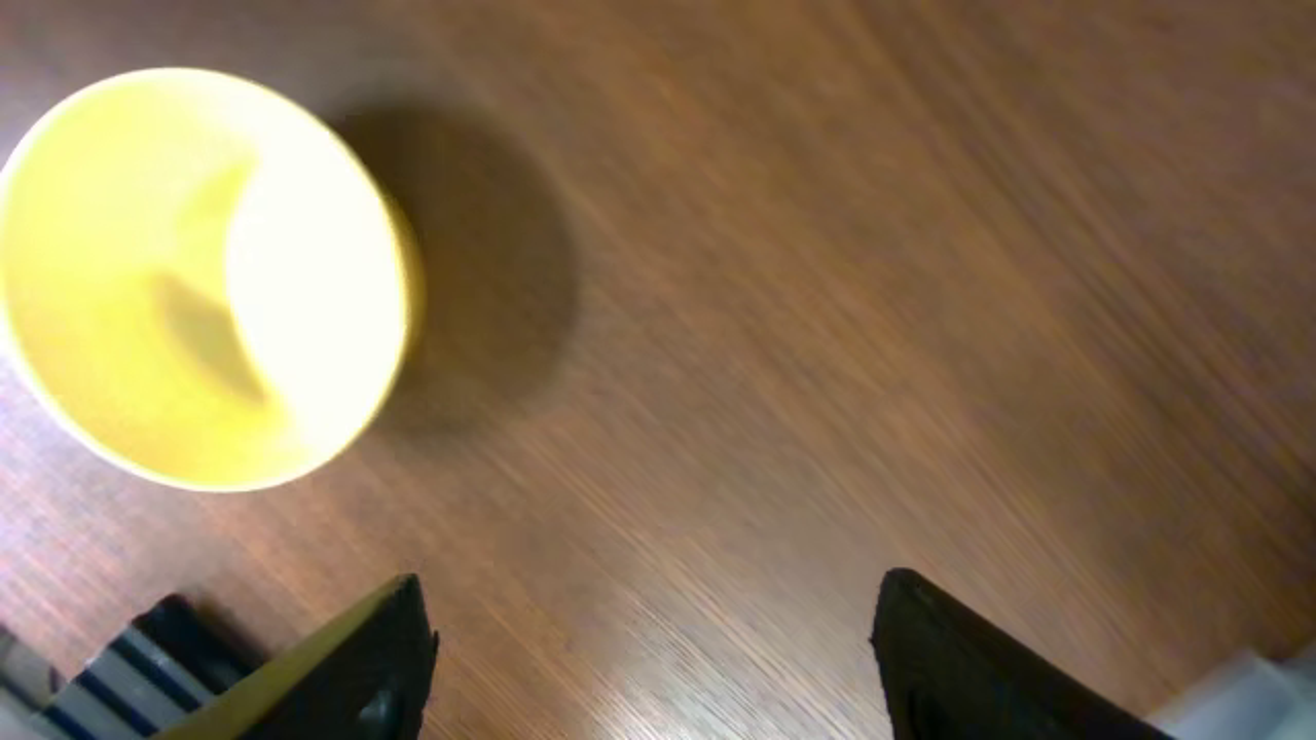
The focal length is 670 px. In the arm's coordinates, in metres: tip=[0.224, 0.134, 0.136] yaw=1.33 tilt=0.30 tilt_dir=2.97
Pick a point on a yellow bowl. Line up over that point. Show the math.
Yellow bowl: pixel (208, 309)
Where the gripper would land: (667, 402)
Gap right in the picture ~ -0.165 m
Gap up in the picture ~ 0.033 m
Picture right, in the arm's axes = (cos(yaw), sin(yaw)) = (cos(1.33), sin(1.33)) = (0.238, 0.971)
Picture up, in the arm's axes = (-sin(yaw), cos(yaw)) = (-0.971, 0.238)
Move = gap right * picture right + gap up * picture up = -0.165 * (0.238, 0.971) + 0.033 * (-0.971, 0.238) = (-0.071, -0.152) m
New position = tip + move = (0.224, 0.134) + (-0.071, -0.152) = (0.153, -0.018) m
Distance to move = sqrt((-0.071)**2 + (-0.152)**2) = 0.168 m
Already lined up (within 0.02 m)? 0.168 >= 0.02, so no
